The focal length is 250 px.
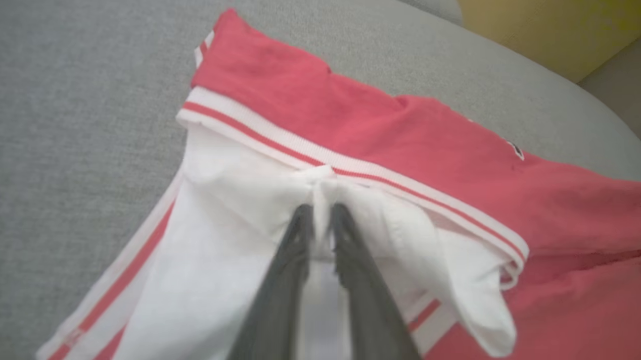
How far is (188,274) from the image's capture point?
0.276 feet

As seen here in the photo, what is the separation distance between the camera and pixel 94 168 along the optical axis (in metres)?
0.094

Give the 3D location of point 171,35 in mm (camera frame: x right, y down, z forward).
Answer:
(-84, -82, 139)

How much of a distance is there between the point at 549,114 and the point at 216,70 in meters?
0.314

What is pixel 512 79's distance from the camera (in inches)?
10.36

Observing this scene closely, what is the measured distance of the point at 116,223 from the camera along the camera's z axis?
8.8 centimetres

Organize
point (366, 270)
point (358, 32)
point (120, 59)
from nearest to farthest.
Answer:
point (366, 270) → point (120, 59) → point (358, 32)

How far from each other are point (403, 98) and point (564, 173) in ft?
0.386

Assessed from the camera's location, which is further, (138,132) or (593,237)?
(593,237)

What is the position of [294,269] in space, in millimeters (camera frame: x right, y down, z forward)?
(-8, 26, 71)

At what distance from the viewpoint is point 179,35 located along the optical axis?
0.140 m

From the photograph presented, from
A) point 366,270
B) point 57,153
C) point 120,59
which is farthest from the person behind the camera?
point 120,59

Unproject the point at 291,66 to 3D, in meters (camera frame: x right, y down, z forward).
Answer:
(-0.015, -0.060, 0.132)

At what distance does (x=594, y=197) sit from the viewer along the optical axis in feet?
0.460

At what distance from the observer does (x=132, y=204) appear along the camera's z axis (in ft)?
0.304

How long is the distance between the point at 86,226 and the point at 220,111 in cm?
6.6

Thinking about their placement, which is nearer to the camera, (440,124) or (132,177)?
(132,177)

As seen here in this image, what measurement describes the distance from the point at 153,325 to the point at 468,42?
36.9 centimetres

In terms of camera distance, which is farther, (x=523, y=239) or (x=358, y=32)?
(x=358, y=32)

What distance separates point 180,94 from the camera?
12.0 cm

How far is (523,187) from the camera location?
0.133 meters

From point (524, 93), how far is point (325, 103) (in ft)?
0.823

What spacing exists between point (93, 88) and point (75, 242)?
71mm
